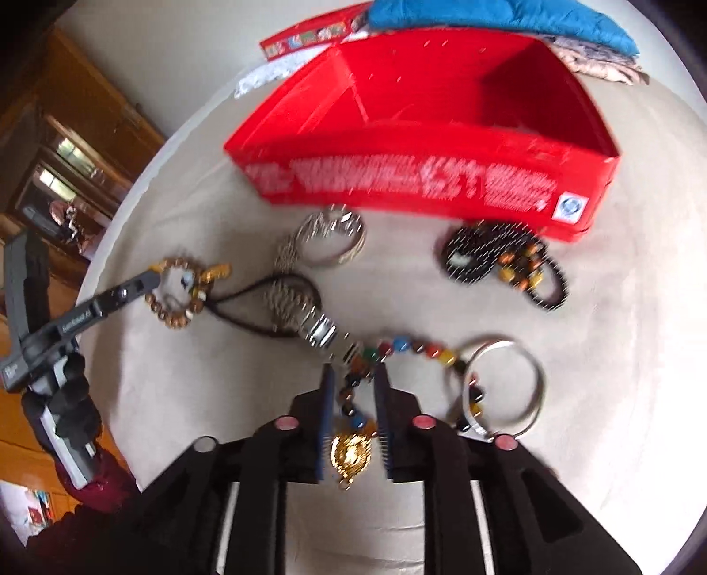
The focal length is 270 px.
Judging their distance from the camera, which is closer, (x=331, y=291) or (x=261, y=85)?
(x=331, y=291)

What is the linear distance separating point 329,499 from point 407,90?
14.56 inches

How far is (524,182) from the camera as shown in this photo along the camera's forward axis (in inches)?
4.08

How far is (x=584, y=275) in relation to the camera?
114mm

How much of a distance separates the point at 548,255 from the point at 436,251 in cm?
7.0

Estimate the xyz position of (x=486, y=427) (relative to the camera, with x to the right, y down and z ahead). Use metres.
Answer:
(0.064, 0.060, 0.109)

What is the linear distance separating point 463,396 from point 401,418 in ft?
0.183

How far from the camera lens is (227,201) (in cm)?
24.5

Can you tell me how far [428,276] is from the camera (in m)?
0.147

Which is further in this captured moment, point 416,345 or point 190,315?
point 190,315

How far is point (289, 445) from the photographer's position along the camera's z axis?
0.075 meters

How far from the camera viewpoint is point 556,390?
4.01 inches

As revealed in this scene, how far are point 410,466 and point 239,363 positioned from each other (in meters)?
0.140

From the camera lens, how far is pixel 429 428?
70 millimetres

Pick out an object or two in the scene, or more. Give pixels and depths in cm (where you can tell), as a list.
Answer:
- dark braided cord (248, 323)
- open red rectangular tin box (420, 133): 10.4 cm
- round gold pendant (351, 456): 12.0 cm
- engraved silver metal bangle (336, 241)
- plain silver hoop bangle (508, 389)

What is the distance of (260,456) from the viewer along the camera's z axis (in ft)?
0.213

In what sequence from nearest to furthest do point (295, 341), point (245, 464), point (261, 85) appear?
point (245, 464), point (295, 341), point (261, 85)

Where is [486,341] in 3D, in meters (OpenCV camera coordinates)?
(0.067, 0.020, 0.124)
